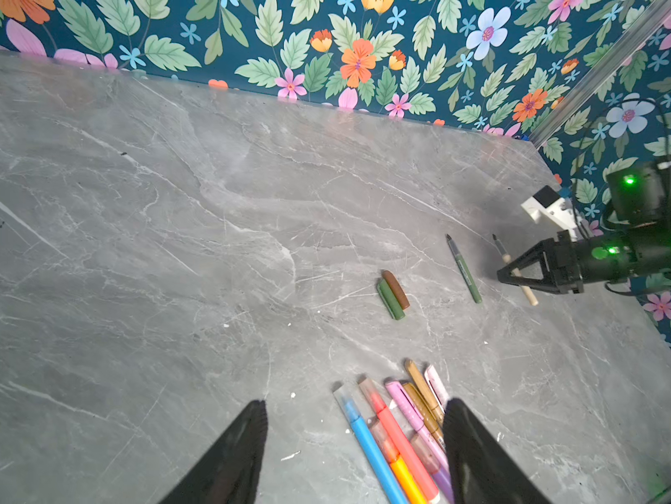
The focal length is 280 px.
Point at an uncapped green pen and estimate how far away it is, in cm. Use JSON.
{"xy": [464, 271], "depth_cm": 46.7}
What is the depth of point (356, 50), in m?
0.533
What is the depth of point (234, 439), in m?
0.075
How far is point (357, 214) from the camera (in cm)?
46.1
